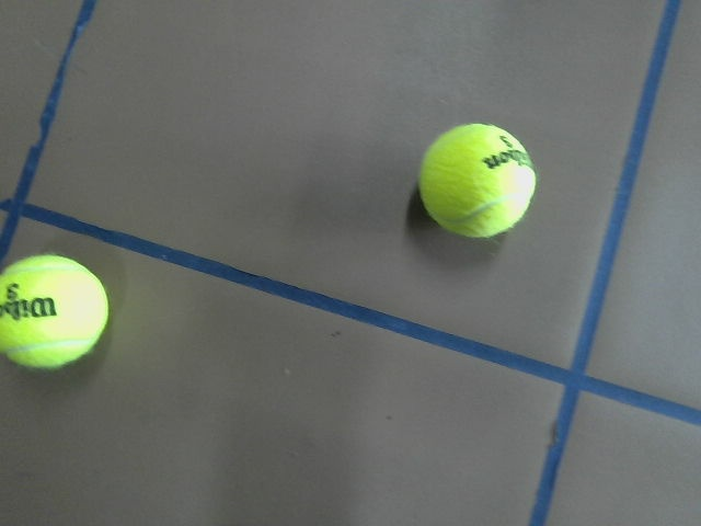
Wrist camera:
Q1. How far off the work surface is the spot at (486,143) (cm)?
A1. 6.2

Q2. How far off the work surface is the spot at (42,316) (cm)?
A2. 6.0

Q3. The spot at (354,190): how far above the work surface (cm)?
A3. 0.0

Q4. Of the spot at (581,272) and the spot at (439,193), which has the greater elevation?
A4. spot at (439,193)

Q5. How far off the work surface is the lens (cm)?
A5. 34.6

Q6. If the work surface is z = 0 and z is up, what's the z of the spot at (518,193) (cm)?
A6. 5.8

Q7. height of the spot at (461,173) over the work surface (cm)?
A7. 6.1

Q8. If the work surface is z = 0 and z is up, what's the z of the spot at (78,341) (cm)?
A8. 4.4

